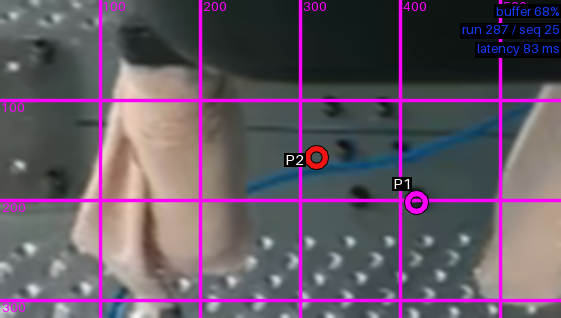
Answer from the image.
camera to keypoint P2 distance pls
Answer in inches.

18.7 inches

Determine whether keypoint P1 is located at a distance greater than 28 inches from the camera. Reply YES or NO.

NO

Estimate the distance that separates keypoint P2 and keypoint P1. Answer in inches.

2.1 inches

